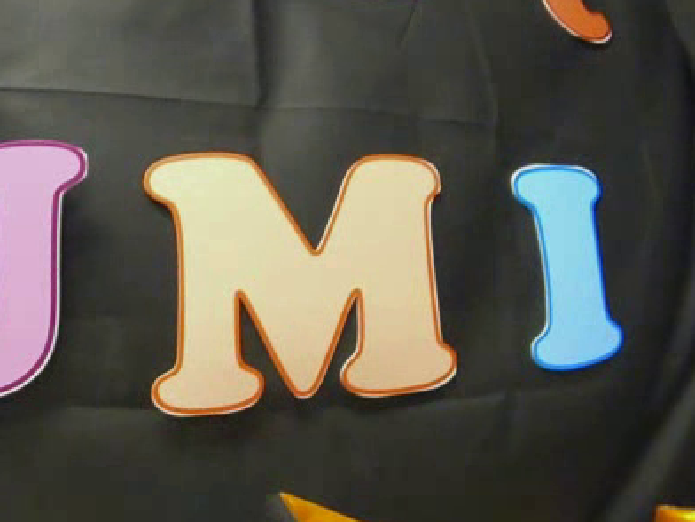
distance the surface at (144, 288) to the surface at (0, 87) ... 0.306m
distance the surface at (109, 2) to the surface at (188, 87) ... 0.178m
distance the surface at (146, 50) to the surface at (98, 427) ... 0.478m
